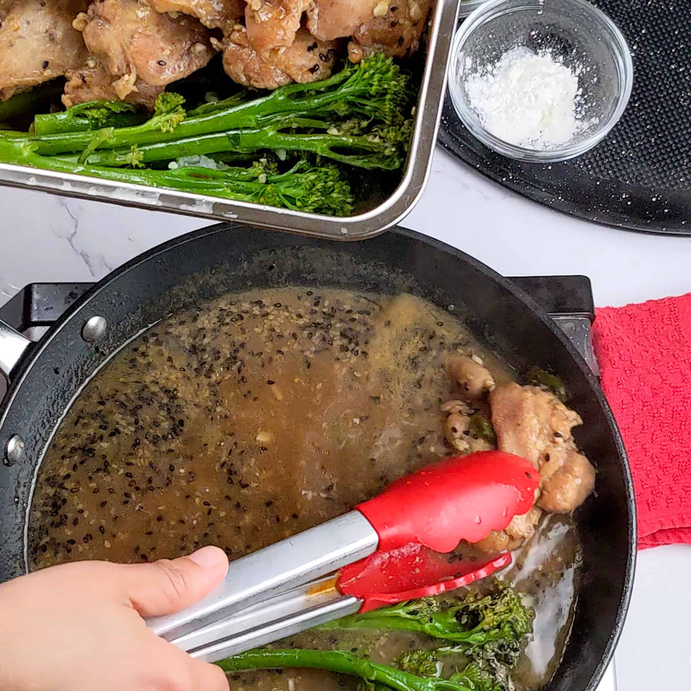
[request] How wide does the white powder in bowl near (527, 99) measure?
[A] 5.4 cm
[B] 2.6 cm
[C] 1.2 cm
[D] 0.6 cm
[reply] A
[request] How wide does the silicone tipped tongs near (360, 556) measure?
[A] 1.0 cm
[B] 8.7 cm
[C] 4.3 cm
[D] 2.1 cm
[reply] C
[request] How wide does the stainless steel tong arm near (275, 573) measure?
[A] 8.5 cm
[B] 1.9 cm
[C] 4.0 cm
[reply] B
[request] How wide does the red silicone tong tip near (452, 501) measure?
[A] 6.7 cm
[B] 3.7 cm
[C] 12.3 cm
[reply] B
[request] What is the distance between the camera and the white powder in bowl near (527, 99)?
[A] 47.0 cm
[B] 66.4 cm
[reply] B
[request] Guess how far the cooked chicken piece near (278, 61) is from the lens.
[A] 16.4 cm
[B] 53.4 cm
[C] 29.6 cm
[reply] B
